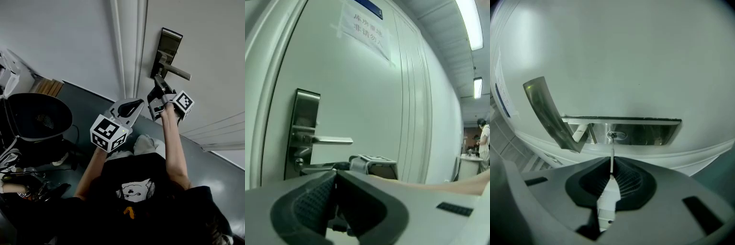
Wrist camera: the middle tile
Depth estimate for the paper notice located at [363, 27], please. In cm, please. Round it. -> 46cm
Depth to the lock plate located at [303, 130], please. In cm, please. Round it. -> 27cm
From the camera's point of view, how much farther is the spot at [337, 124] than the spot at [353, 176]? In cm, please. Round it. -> 26cm
